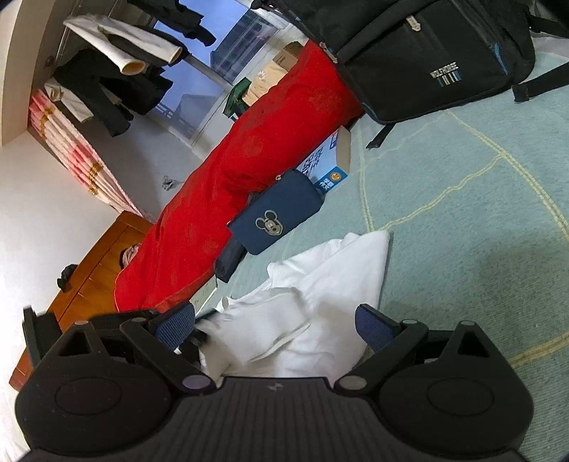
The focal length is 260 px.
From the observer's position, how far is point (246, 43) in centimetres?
183.5

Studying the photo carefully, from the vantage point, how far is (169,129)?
252.6cm

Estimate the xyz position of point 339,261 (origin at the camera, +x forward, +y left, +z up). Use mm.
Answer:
(237, -59, -16)

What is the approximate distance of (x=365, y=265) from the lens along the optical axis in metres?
0.21

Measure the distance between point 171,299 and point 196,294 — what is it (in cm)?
10.0

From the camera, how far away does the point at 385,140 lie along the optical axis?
350 millimetres

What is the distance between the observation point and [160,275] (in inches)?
33.12

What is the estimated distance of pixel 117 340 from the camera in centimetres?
6.9

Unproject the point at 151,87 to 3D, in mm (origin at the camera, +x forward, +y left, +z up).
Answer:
(1586, 928, 1177)

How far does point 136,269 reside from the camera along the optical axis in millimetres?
1009

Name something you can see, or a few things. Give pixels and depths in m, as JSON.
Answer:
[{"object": "green mat", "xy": [462, 231], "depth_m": 0.158}, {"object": "shirt", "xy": [320, 295], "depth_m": 0.234}]

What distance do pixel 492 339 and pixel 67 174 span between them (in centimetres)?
228.9

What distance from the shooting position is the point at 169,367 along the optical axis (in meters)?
0.06

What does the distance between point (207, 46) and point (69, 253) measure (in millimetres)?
2086

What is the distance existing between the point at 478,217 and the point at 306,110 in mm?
427

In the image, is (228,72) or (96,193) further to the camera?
(228,72)

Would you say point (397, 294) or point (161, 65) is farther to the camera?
point (161, 65)

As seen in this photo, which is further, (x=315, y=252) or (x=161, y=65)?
(x=161, y=65)
